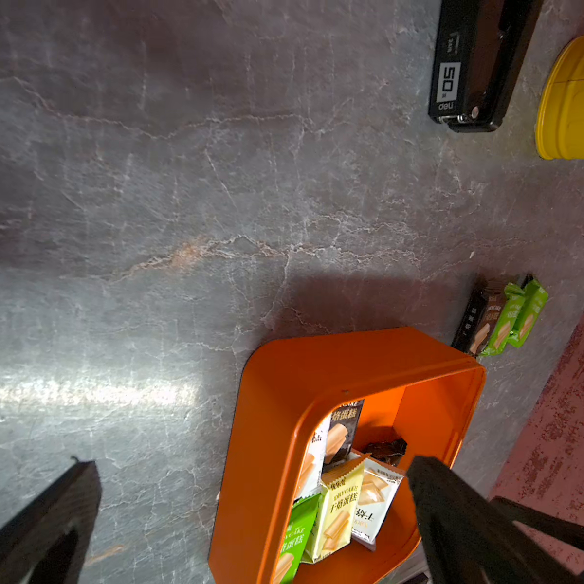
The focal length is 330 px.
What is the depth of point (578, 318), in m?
0.554
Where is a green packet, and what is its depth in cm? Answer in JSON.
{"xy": [514, 293], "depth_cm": 35.3}
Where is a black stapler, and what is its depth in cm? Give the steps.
Position in the image: (484, 29)
Edges: (434, 57), (520, 68)
Span in pixels = √((520 − 434)² + (68 − 57)²) = 87 px
Actual span ≈ 4.9 cm
Distance = focal length × actual span ÷ span in pixels = 330 × 4.9 ÷ 87 = 18.6 cm
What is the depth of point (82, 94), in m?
0.117
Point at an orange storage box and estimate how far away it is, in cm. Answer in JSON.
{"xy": [416, 380], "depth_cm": 19.3}
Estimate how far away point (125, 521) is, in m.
0.189
